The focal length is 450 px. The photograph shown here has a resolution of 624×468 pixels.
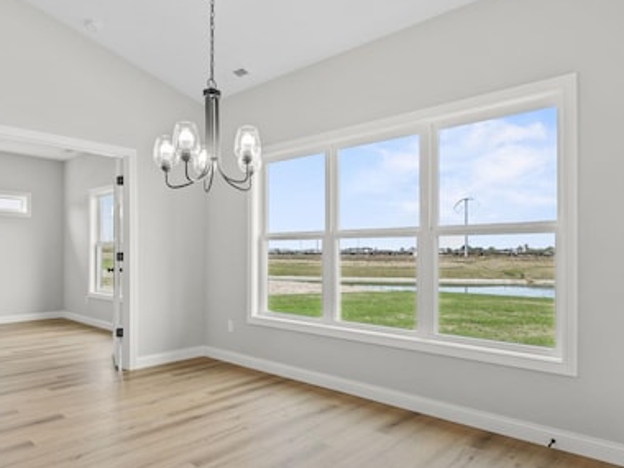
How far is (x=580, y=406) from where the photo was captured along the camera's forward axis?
2.60m

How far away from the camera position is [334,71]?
3.96m

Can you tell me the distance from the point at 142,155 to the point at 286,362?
8.38 ft

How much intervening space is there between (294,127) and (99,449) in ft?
9.81

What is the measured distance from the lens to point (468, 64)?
3.14m

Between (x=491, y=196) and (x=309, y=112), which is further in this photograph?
(x=309, y=112)

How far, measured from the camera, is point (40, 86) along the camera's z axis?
13.3ft

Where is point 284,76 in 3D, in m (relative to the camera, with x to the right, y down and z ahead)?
(-0.25, -1.50, 4.37)

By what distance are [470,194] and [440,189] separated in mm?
230

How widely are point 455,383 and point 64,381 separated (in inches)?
136

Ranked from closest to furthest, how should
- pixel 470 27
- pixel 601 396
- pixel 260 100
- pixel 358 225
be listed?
pixel 601 396, pixel 470 27, pixel 358 225, pixel 260 100

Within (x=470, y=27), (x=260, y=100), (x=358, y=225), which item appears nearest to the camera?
(x=470, y=27)

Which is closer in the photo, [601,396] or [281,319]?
[601,396]

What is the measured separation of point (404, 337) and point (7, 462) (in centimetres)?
263

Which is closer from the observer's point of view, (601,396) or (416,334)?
(601,396)

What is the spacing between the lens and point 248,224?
4667mm

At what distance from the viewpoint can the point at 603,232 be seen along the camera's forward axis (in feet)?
8.41

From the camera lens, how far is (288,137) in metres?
4.33

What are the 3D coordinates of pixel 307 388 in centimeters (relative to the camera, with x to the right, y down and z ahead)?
(-3, 135, 391)

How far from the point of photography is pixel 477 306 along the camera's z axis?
3.30m

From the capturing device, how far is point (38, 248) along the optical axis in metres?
7.83

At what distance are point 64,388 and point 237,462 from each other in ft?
7.36

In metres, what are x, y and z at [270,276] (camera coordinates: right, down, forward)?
(-0.43, 0.44, 4.69)
